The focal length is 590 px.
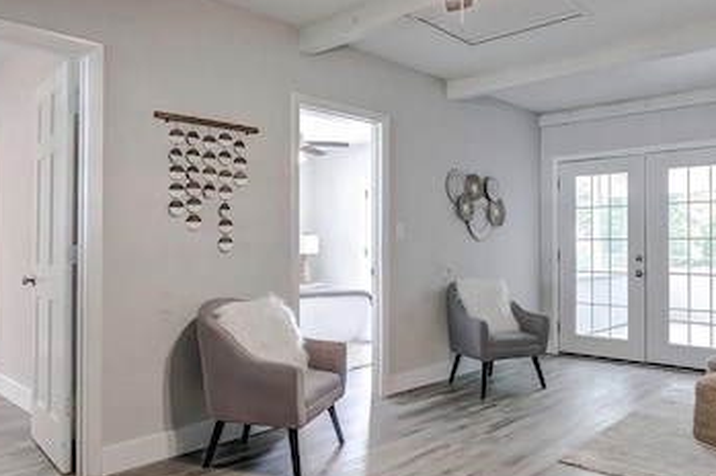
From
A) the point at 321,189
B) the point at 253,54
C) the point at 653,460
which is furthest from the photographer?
the point at 321,189

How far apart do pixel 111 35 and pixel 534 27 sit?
98.7 inches

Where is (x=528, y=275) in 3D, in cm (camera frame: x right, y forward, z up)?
(178, 606, -39)

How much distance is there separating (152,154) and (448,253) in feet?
8.75

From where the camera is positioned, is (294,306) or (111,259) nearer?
(111,259)

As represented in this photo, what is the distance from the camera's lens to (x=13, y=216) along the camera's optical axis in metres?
4.62

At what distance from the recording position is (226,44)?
356 centimetres

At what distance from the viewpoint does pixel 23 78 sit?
4.46m

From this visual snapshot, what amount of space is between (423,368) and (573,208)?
8.28ft

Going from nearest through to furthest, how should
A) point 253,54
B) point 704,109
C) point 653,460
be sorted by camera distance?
point 653,460
point 253,54
point 704,109

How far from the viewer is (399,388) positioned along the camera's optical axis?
459cm

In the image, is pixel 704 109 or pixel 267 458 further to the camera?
pixel 704 109

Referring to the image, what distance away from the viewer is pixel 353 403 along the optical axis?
4349mm

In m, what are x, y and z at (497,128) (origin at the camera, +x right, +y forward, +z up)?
(1.37, 5.68, 1.07)

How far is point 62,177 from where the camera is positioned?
3198mm

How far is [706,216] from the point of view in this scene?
5.16 m

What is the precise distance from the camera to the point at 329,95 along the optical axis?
4122mm

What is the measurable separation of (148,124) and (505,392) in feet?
10.3

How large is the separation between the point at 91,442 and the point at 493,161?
4048 millimetres

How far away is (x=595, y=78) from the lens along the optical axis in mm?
4865

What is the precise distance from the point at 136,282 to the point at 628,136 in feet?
15.4

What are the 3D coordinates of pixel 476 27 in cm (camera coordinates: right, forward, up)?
(78, 375, 136)

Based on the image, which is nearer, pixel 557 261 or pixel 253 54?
pixel 253 54
